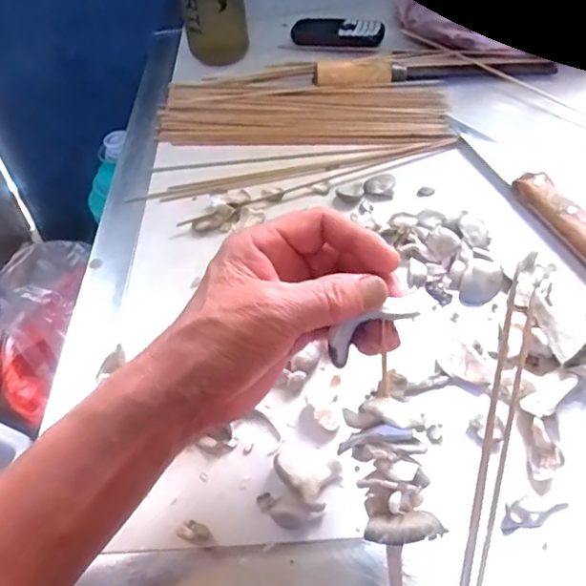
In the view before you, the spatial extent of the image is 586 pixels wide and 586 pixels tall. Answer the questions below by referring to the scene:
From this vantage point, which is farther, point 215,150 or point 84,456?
point 215,150

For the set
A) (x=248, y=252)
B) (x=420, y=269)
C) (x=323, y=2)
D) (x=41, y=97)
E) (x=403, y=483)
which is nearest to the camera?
(x=403, y=483)

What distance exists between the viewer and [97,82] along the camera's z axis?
938 millimetres

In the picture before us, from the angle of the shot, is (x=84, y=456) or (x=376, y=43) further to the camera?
(x=376, y=43)

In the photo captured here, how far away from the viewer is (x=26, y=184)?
1.149m

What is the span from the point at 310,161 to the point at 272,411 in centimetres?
27.3

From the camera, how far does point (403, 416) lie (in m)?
0.264

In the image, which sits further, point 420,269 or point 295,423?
point 420,269

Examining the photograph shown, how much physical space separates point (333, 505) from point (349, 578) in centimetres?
3.9

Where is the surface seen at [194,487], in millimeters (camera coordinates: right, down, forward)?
(-59, 116, 341)

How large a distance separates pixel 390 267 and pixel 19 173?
1.067 m

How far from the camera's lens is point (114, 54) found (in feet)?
3.009

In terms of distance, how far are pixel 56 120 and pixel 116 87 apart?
0.159 metres

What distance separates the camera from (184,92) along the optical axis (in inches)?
24.99

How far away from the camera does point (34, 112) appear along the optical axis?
1024 millimetres

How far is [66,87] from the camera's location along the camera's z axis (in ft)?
3.163

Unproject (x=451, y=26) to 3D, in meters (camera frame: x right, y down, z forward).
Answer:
(0.171, -0.287, 0.613)

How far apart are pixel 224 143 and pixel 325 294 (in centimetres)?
36.1

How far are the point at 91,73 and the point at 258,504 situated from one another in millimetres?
831

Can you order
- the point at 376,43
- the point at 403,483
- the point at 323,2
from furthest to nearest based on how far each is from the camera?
the point at 323,2, the point at 376,43, the point at 403,483

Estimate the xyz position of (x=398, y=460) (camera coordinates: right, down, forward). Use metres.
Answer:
(0.048, 0.076, 0.257)

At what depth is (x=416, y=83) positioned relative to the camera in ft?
2.013

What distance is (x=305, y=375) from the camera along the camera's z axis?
1.245 ft
